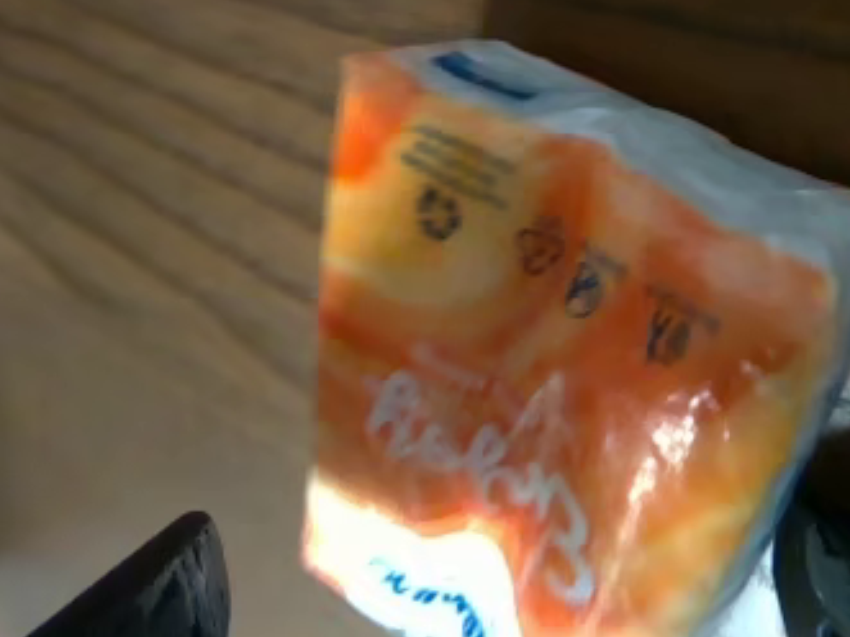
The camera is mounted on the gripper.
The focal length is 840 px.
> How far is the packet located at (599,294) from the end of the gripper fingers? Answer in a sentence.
The separation between the fingertips and the packet located at (599,294) measures 0.043 metres.
